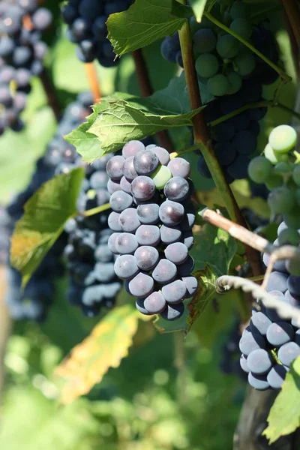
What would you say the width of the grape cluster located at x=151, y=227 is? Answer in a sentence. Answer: To grasp the grape cluster located at x=151, y=227, the gripper must open about 5 cm.
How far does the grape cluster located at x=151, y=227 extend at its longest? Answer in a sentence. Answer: The physical length of the grape cluster located at x=151, y=227 comes to roughly 10 cm.
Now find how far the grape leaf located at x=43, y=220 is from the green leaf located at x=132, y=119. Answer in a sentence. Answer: The 3D distance between the green leaf located at x=132, y=119 and the grape leaf located at x=43, y=220 comes to 20 cm.
